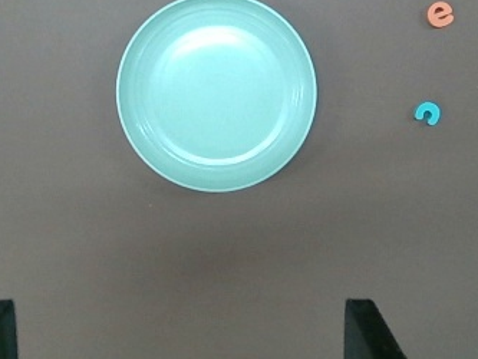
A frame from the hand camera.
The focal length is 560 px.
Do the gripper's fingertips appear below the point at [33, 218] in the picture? yes
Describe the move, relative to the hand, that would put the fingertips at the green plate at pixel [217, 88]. 10 millimetres to the right, 40 millimetres up and 408 millimetres forward
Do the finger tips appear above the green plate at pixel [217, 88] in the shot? no
